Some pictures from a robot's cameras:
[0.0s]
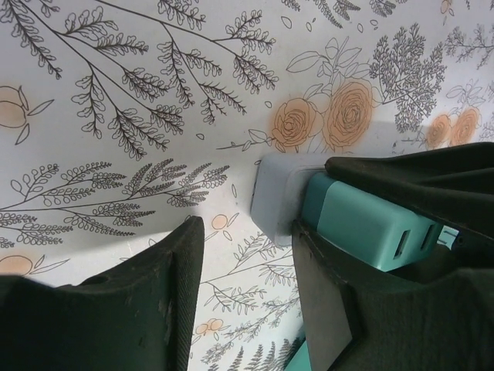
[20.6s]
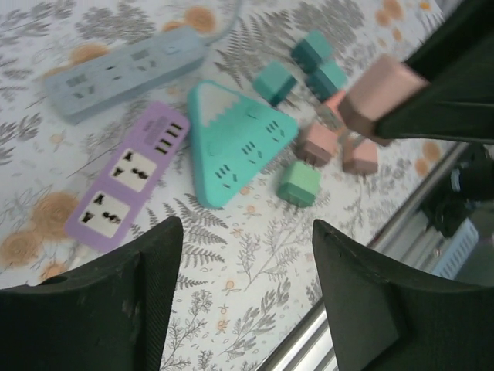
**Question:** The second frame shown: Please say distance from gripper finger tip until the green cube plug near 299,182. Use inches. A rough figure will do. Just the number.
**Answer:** 9

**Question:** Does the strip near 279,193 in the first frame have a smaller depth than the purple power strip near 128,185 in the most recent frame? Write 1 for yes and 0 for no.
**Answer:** 1

